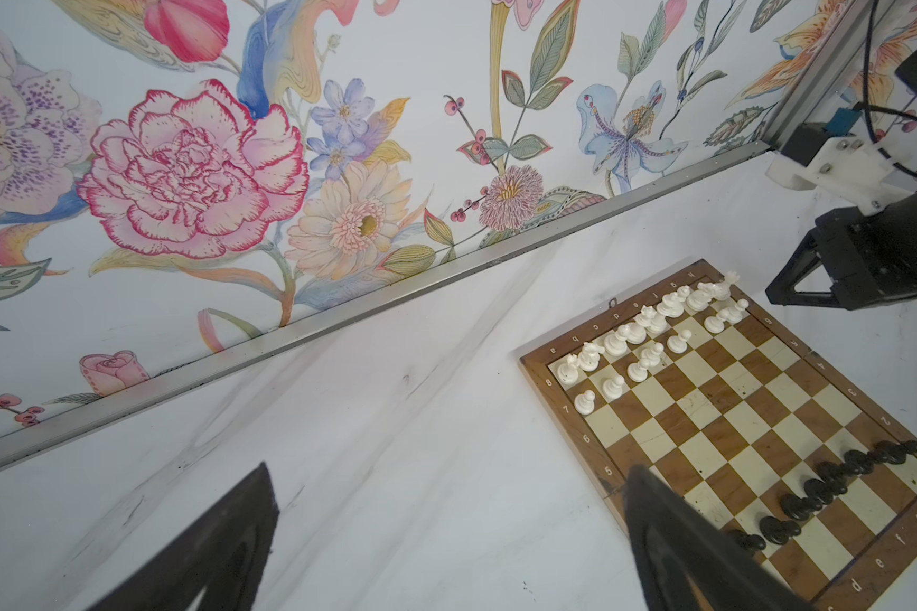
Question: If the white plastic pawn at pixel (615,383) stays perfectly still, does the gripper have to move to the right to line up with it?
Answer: yes

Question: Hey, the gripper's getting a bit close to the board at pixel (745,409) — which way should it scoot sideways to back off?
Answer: left

